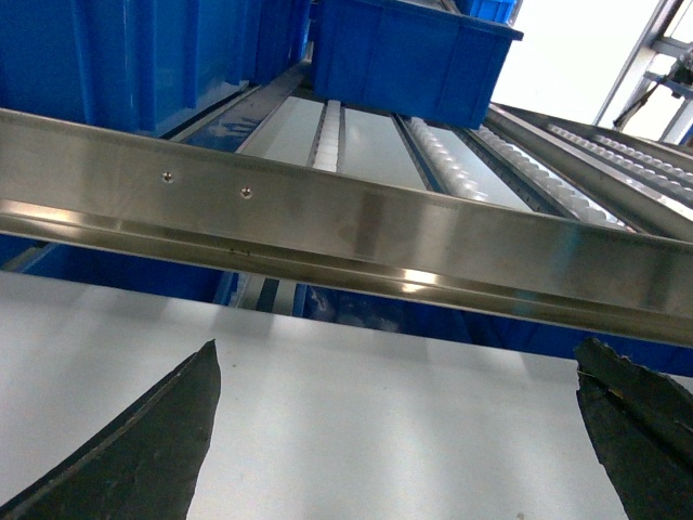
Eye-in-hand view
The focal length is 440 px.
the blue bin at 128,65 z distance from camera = 29.6 cm
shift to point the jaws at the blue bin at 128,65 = 16.2 cm to the left, 3.8 cm up
